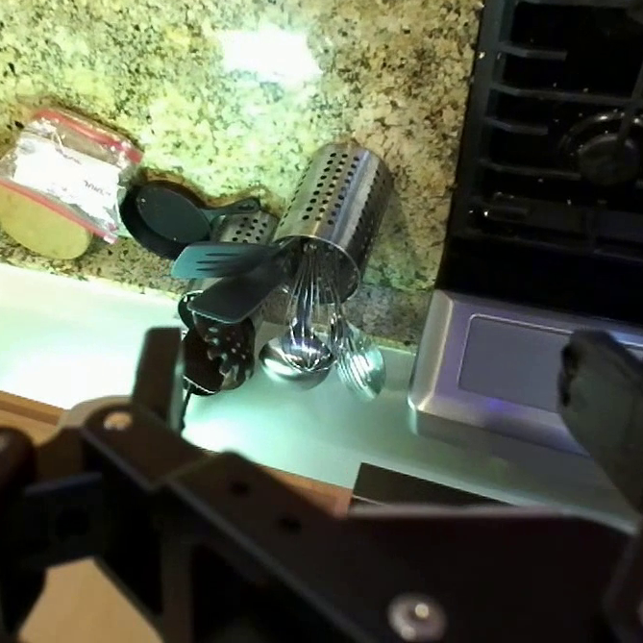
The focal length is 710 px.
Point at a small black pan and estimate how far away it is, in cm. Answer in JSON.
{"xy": [165, 213], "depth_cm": 113.1}
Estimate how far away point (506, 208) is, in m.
0.905
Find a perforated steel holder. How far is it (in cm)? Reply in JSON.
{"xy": [332, 218], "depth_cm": 83.1}
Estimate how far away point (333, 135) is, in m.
0.920
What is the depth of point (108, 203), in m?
1.057
